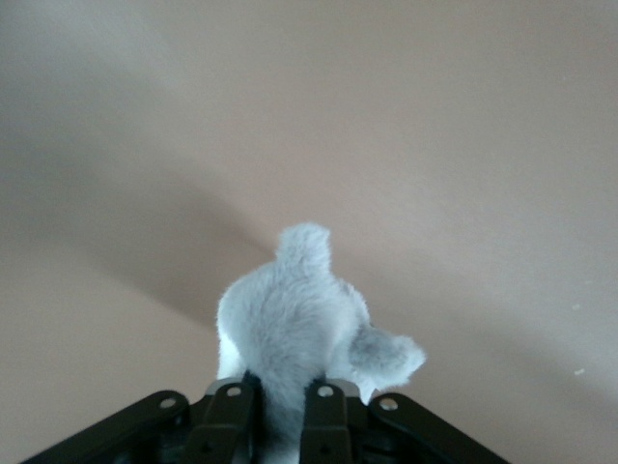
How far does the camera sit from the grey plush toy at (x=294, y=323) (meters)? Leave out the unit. 0.131
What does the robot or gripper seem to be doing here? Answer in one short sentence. It seems to be gripping a soft, furry toy between its jaws.
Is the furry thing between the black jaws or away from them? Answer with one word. Between
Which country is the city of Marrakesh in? Morocco
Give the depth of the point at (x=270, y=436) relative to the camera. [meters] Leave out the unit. 0.120
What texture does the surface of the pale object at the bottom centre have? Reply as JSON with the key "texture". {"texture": "fuzzy"}
